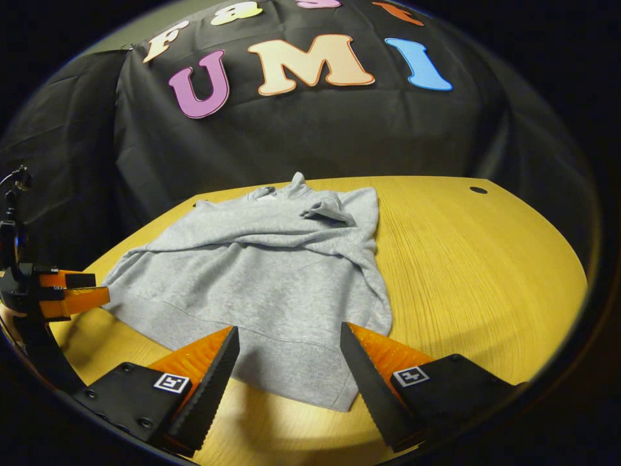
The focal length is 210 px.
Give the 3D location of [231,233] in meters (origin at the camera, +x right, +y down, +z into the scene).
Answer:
(-0.121, 0.000, 0.305)

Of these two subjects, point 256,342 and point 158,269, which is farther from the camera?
point 158,269

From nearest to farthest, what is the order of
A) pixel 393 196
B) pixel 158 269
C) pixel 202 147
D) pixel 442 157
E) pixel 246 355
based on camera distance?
pixel 246 355 < pixel 158 269 < pixel 393 196 < pixel 442 157 < pixel 202 147

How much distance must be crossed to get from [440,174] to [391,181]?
226 mm

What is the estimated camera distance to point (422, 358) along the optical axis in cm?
8.3

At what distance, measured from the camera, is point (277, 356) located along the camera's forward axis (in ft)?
0.44

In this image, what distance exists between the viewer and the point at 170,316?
0.554 feet

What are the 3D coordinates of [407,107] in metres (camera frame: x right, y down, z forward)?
(0.327, -0.452, 0.491)

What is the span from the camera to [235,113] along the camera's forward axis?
1.855 feet

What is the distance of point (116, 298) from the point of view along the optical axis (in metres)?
0.19

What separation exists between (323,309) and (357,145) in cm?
58.6

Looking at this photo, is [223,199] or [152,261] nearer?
[152,261]

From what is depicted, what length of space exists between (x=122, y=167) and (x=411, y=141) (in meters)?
1.28

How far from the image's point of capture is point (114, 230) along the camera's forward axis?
2.126ft

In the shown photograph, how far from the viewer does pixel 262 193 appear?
0.53 m

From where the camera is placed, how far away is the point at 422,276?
20.7 cm

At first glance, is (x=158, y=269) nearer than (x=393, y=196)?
Yes

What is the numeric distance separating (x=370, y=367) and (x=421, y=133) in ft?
2.34

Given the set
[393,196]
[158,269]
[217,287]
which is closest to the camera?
[217,287]

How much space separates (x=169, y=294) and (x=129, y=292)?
99mm

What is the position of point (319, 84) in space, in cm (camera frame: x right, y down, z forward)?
(4.8, -53.0, 49.1)

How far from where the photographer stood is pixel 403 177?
0.60 meters

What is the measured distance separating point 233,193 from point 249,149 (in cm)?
18.2
